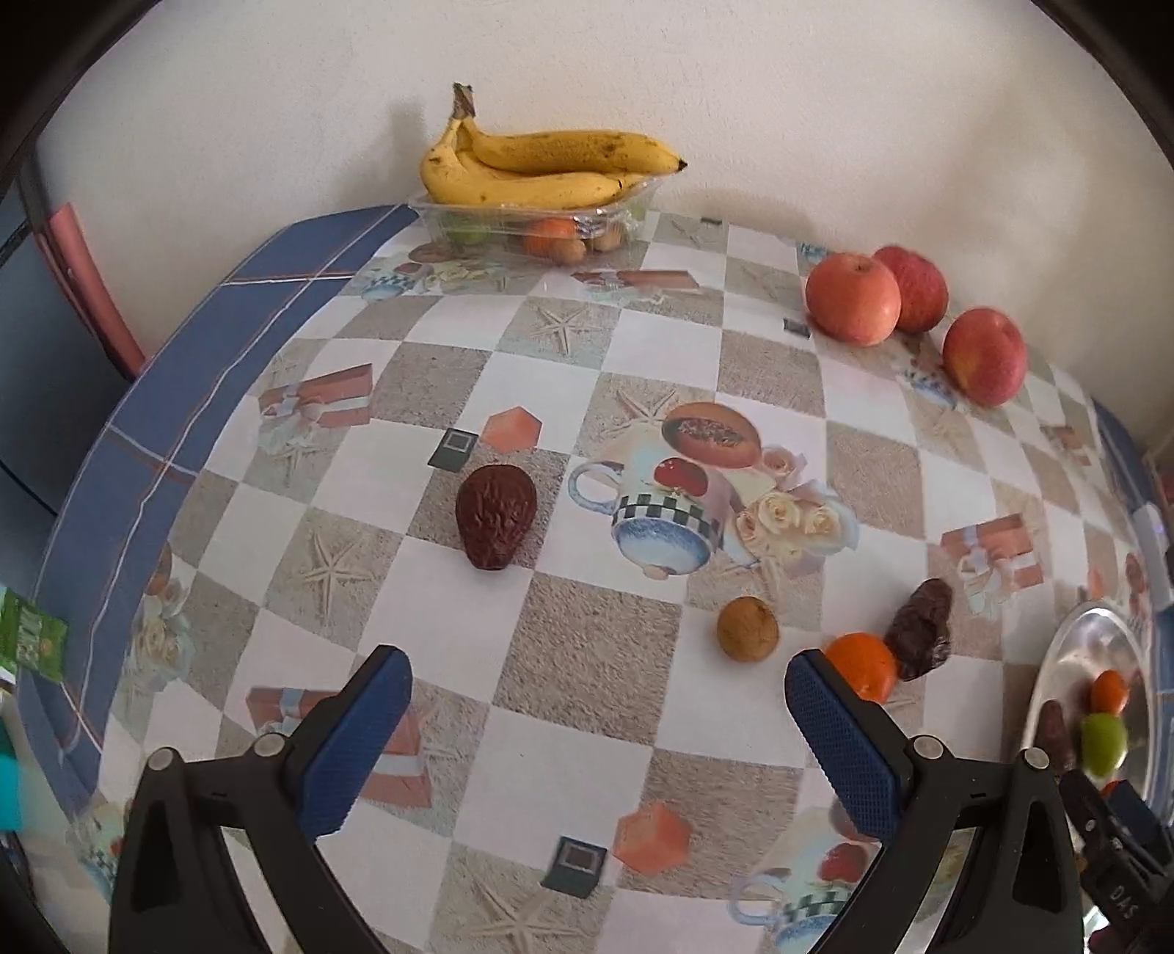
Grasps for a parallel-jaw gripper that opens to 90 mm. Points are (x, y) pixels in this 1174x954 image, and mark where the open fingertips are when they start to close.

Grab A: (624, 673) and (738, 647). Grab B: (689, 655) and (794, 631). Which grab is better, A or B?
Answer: B

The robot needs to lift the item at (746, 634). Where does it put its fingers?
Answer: [[707, 591], [773, 682]]

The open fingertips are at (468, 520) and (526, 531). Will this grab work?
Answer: No

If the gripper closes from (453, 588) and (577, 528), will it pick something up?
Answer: No

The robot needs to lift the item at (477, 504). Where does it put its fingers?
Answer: [[440, 550], [564, 500]]

